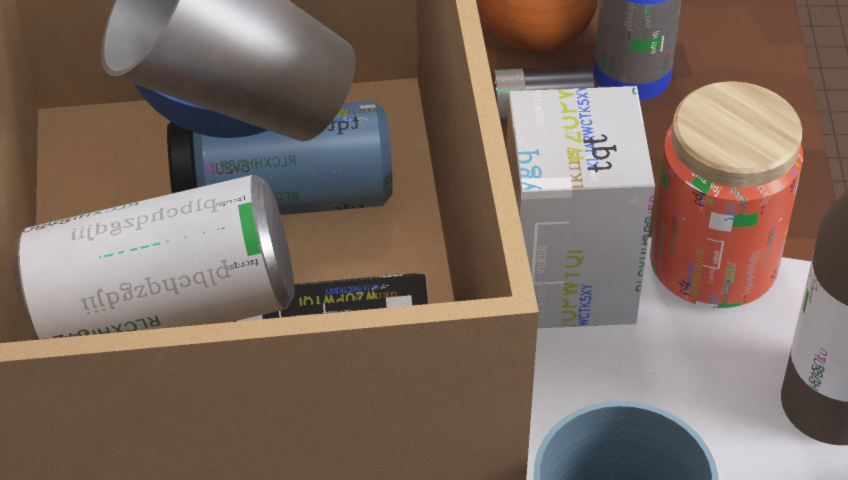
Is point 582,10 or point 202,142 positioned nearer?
point 202,142

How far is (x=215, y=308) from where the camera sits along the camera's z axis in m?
0.905

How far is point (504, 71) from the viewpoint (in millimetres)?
1201

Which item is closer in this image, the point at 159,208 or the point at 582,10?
the point at 159,208

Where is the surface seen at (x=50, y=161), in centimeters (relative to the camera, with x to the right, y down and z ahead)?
(-22.9, -4.8, 118.8)

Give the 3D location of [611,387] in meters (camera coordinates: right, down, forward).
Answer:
(0.105, 0.082, 1.079)

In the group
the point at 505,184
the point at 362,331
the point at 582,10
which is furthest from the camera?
the point at 582,10

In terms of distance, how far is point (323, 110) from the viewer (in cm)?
101.9

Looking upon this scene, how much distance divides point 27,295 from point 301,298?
0.156 m

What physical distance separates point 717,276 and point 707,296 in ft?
0.062

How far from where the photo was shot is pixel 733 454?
1.049m

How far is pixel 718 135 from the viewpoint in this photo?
104.3 cm

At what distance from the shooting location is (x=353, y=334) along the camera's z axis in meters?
0.829

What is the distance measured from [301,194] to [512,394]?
0.287 m

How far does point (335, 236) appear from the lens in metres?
1.148

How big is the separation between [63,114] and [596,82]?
1.111ft

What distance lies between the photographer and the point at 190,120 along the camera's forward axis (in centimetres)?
106.7
